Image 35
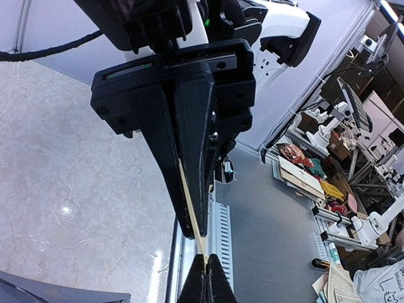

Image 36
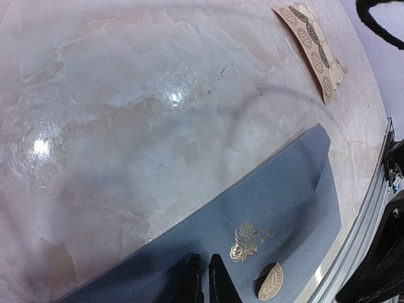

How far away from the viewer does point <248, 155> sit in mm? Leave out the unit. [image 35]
781

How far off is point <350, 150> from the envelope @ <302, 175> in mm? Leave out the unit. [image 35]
2637

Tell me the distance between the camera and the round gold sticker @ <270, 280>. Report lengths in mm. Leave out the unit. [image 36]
122

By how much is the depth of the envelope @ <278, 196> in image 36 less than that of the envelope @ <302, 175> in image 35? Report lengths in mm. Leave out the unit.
663

